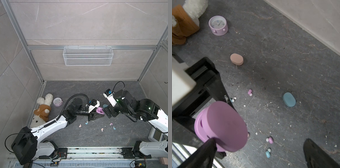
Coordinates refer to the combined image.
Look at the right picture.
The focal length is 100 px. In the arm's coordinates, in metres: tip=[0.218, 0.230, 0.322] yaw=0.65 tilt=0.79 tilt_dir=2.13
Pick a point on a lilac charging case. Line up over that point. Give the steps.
Lilac charging case: at (220, 128)
Where the gripper would land: (253, 126)
Error right in the image ≈ -0.043 m
Error up in the image ≈ 0.013 m, ignoring height (the point only appears below the landing spot because of the viewpoint)
Image right, in the arm's axes = (cos(yaw), sin(yaw)) = (cos(0.65), sin(0.65)) = (0.796, 0.605)
Image up, in the arm's axes = (-sin(yaw), cos(yaw)) = (-0.605, 0.796)
Move = error right × image right + error up × image up = -0.043 × (0.796, 0.605) + 0.013 × (-0.605, 0.796) = (-0.042, -0.016) m
New position = tip + move = (0.218, 0.230) + (-0.042, -0.016) = (0.176, 0.214) m
Length of the move = √((-0.042)² + (-0.016)²) = 0.045 m
Lined up already (within 0.02 m)? 0.045 ≥ 0.02, so no
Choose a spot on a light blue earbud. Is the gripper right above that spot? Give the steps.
Light blue earbud: at (267, 153)
Where the gripper would land: (253, 126)
Error right in the image ≈ 0.055 m
Error up in the image ≈ -0.086 m
Image right, in the arm's axes = (cos(yaw), sin(yaw)) = (cos(0.65), sin(0.65)) = (0.796, 0.605)
Image up, in the arm's axes = (-sin(yaw), cos(yaw)) = (-0.605, 0.796)
Move = error right × image right + error up × image up = 0.055 × (0.796, 0.605) + (-0.086) × (-0.605, 0.796) = (0.096, -0.035) m
New position = tip + move = (0.218, 0.230) + (0.096, -0.035) = (0.314, 0.195) m
Length of the move = √(0.096² + (-0.035)²) = 0.102 m
Lined up (within 0.02 m)? 0.102 ≥ 0.02, so no
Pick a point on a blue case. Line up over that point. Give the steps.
Blue case: at (289, 99)
Where the gripper would land: (253, 126)
Error right in the image ≈ 0.148 m
Error up in the image ≈ 0.099 m
Image right, in the arm's axes = (cos(yaw), sin(yaw)) = (cos(0.65), sin(0.65)) = (0.796, 0.605)
Image up, in the arm's axes = (-sin(yaw), cos(yaw)) = (-0.605, 0.796)
Move = error right × image right + error up × image up = 0.148 × (0.796, 0.605) + 0.099 × (-0.605, 0.796) = (0.058, 0.168) m
New position = tip + move = (0.218, 0.230) + (0.058, 0.168) = (0.276, 0.398) m
Length of the move = √(0.058² + 0.168²) = 0.178 m
Lined up already (within 0.02 m)? 0.178 ≥ 0.02, so no
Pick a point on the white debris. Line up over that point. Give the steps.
White debris: at (278, 106)
Where the gripper would land: (253, 126)
Error right in the image ≈ 0.108 m
Error up in the image ≈ 0.076 m
Image right, in the arm's axes = (cos(yaw), sin(yaw)) = (cos(0.65), sin(0.65)) = (0.796, 0.605)
Image up, in the arm's axes = (-sin(yaw), cos(yaw)) = (-0.605, 0.796)
Move = error right × image right + error up × image up = 0.108 × (0.796, 0.605) + 0.076 × (-0.605, 0.796) = (0.040, 0.126) m
New position = tip + move = (0.218, 0.230) + (0.040, 0.126) = (0.258, 0.356) m
Length of the move = √(0.040² + 0.126²) = 0.132 m
Lined up already (within 0.02 m)? 0.132 ≥ 0.02, so no
